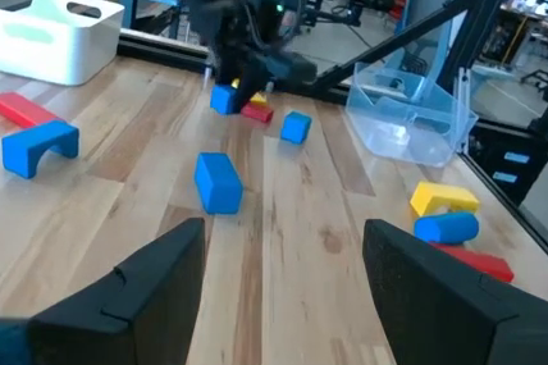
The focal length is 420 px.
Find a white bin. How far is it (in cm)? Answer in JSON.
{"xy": [50, 44], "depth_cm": 51.6}
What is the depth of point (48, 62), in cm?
52.8
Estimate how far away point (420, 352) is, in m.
0.081
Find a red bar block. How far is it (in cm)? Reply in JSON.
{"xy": [257, 112], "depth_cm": 59.4}
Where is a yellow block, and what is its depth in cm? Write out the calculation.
Location: (434, 196)
Edges: (411, 199), (476, 199)
Apparent size = 476 − 411 = 65 px
Physical size ≈ 6.9 cm
Distance = focal length × physical size / apparent size = 420 × 6.9 / 65 = 44.6 cm
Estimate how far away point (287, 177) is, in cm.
46.8
